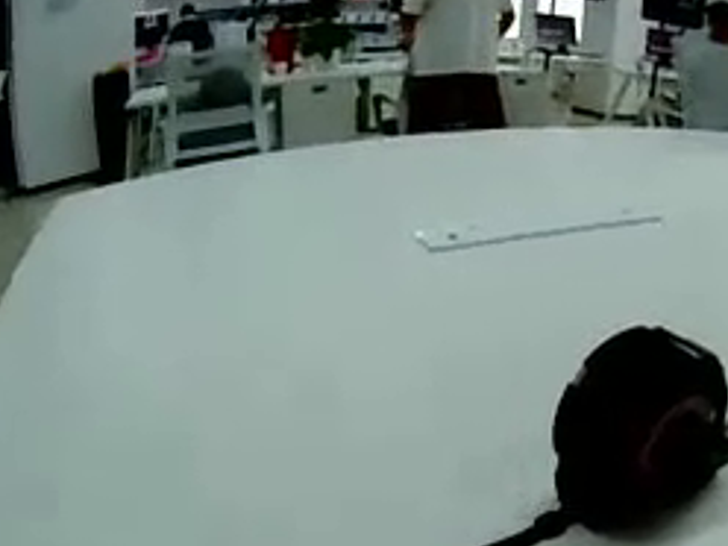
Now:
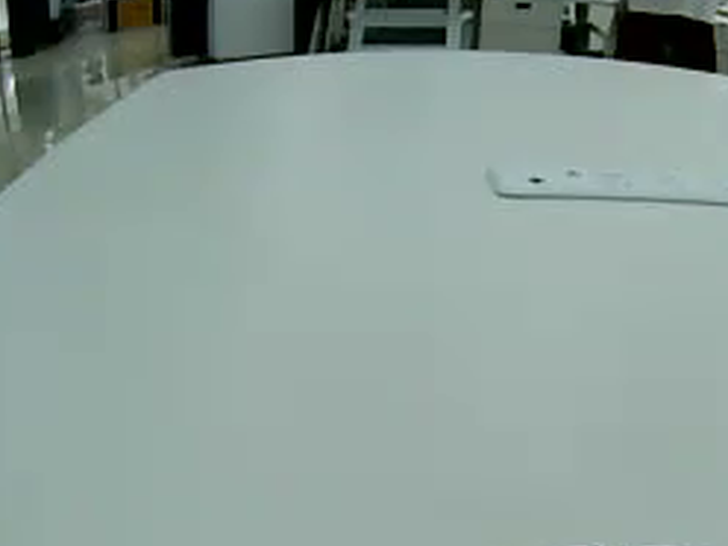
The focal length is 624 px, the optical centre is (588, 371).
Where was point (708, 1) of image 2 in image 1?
[488, 53]
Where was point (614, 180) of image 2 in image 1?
[504, 227]
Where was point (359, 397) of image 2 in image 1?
[441, 367]
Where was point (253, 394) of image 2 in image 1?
[375, 379]
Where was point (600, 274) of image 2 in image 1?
[531, 284]
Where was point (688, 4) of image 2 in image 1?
[470, 60]
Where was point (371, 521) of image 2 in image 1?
[491, 413]
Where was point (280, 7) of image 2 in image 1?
[82, 125]
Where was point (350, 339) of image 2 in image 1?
[412, 342]
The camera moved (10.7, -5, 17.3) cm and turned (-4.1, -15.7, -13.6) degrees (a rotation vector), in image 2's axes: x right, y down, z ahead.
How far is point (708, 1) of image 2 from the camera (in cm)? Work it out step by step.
Same point in image 1: (488, 53)
Lens distortion: too large to triangulate
Depth ≈ 229.3 cm
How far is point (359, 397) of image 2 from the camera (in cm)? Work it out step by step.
Same point in image 1: (441, 367)
Lens distortion: too large to triangulate
Depth ≈ 22.4 cm
